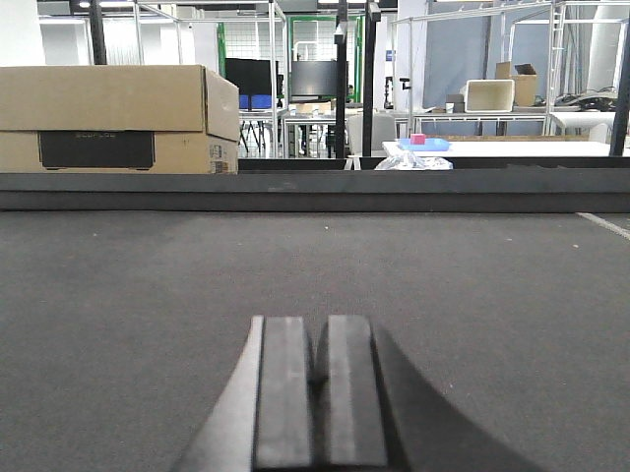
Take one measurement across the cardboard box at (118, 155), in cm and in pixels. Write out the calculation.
Real size ≈ 8.1 cm
Endpoints: (118, 172), (119, 131)
Apparent size = √((119 − 118)² + (172 − 131)²) = 41 px
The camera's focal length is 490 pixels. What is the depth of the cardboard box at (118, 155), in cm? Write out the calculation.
Distance from the camera = focal length × real size ÷ apparent size = 490 × 8.1 ÷ 41 = 96.8 cm
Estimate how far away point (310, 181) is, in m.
0.95
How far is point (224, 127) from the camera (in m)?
1.07
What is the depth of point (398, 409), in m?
0.08
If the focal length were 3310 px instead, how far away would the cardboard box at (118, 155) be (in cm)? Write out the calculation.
Distance from the camera = focal length × real size ÷ apparent size = 3310 × 8.1 ÷ 41 = 653.9 cm
